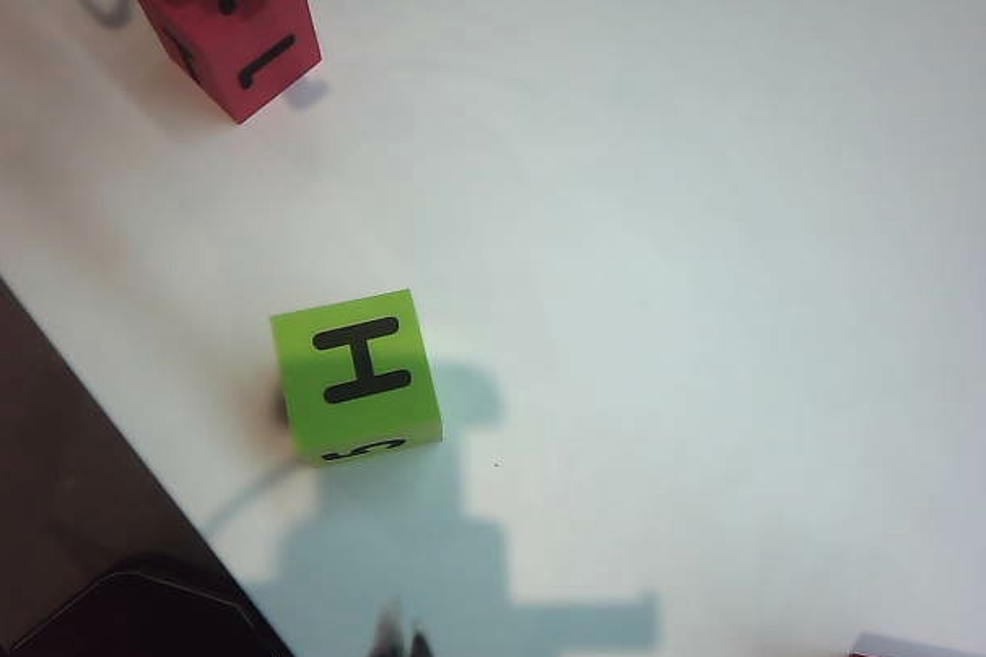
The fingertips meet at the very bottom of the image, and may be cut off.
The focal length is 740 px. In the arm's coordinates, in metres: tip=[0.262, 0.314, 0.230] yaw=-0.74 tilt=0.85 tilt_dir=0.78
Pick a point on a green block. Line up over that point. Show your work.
Green block: at (355, 365)
Where the gripper would land: (423, 611)
Gap right in the picture ≈ -0.027 m
Gap up in the picture ≈ 0.083 m
Picture right, in the arm's axes = (cos(yaw), sin(yaw)) = (cos(-0.74), sin(-0.74)) = (0.738, -0.674)
Picture up, in the arm's axes = (-sin(yaw), cos(yaw)) = (0.674, 0.738)
Move = gap right × picture right + gap up × picture up = -0.027 × (0.738, -0.674) + 0.083 × (0.674, 0.738) = (0.036, 0.079) m
Target = tip + move = (0.262, 0.314) + (0.036, 0.079) = (0.298, 0.393) m
Distance to move = √(0.036² + 0.079²) = 0.087 m
Already lined up (within 0.02 m)? 0.087 ≥ 0.02, so no
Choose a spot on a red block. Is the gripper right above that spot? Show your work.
Red block: at (246, 54)
Where the gripper would land: (423, 611)
Gap right in the picture ≈ -0.080 m
Gap up in the picture ≈ 0.215 m
Picture right, in the arm's axes = (cos(yaw), sin(yaw)) = (cos(-0.74), sin(-0.74)) = (0.738, -0.674)
Picture up, in the arm's axes = (-sin(yaw), cos(yaw)) = (0.674, 0.738)
Move = gap right × picture right + gap up × picture up = -0.080 × (0.738, -0.674) + 0.215 × (0.674, 0.738) = (0.086, 0.213) m
Target = tip + move = (0.262, 0.314) + (0.086, 0.213) = (0.348, 0.527) m
Distance to move = √(0.086² + 0.213²) = 0.230 m
Lined up (within 0.02 m)? 0.230 ≥ 0.02, so no
